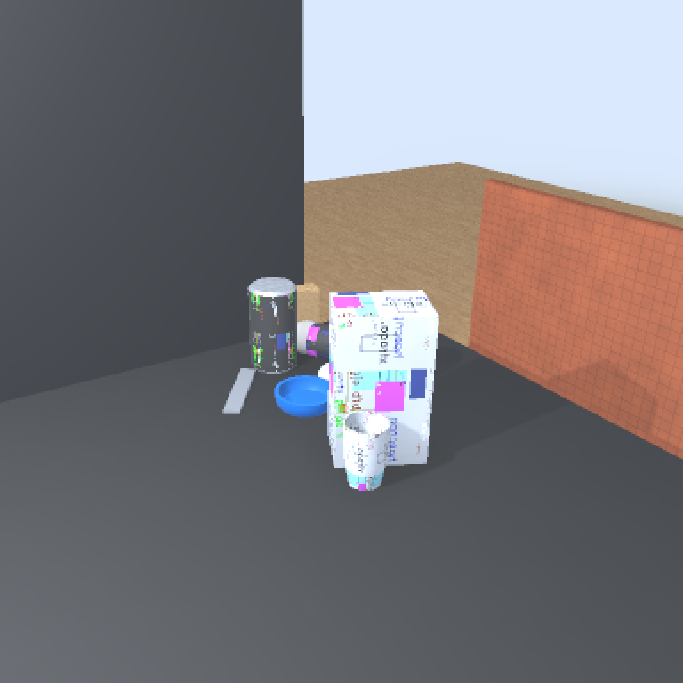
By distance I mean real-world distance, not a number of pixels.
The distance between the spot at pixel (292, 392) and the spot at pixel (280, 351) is 68 mm.
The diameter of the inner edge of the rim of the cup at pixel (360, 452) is 46 mm.
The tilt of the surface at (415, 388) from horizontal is 90°.
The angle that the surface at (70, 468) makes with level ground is 0°.
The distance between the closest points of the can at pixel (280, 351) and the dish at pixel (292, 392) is 49 mm.
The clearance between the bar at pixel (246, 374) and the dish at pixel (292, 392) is 41 mm.
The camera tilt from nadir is 65°.
